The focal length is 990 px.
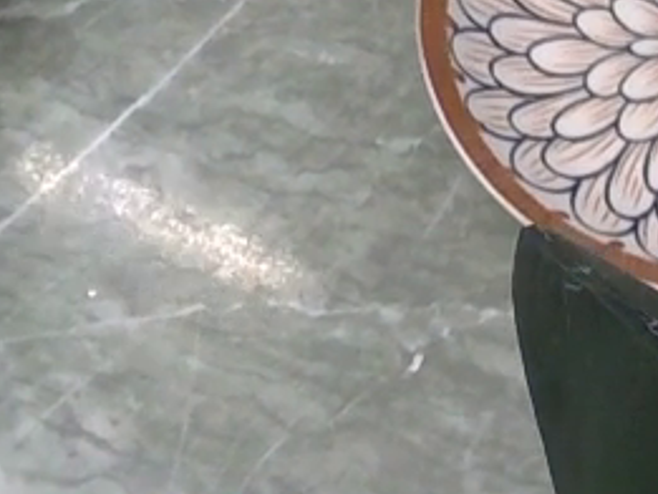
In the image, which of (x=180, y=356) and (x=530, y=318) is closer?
(x=530, y=318)

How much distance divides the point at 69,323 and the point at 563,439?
0.961 ft

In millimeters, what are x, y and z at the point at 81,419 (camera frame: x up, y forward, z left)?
(-66, 384, 95)

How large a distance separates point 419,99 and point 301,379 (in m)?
0.12

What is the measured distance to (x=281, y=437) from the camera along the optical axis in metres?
0.37

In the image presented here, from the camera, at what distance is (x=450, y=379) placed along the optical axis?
1.210 feet

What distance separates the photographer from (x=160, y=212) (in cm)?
39.7

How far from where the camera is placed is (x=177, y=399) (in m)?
0.38

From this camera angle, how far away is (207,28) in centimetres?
41.3

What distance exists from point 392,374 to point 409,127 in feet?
0.31

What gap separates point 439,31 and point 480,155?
0.164 feet

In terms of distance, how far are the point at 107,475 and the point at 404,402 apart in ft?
0.38

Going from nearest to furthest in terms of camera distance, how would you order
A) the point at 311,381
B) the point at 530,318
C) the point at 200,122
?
the point at 530,318
the point at 311,381
the point at 200,122

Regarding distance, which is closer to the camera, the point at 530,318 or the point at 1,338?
the point at 530,318

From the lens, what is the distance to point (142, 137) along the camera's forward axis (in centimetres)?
40.5

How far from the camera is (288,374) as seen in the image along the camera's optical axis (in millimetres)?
377

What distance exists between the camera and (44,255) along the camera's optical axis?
0.40 meters

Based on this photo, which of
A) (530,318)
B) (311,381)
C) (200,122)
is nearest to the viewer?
(530,318)

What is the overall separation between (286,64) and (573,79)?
4.49 inches

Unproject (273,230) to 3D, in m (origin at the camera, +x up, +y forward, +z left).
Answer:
(0.007, 0.389, 0.022)

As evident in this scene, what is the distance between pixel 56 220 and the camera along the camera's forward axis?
40.3 centimetres

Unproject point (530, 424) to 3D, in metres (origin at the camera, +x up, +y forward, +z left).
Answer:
(-0.061, 0.362, -0.070)

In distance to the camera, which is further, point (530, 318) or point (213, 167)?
point (213, 167)
